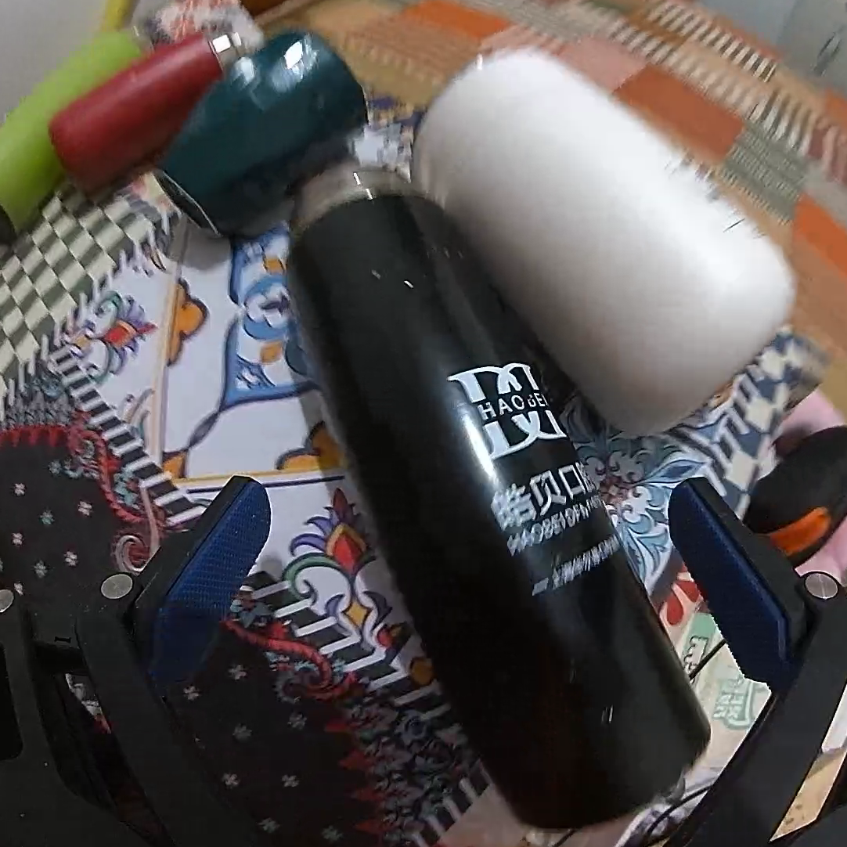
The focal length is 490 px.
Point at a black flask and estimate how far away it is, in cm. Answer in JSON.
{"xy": [562, 678], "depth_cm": 8.9}
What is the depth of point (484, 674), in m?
0.094
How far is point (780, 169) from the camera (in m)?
0.567
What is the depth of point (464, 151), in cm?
15.0
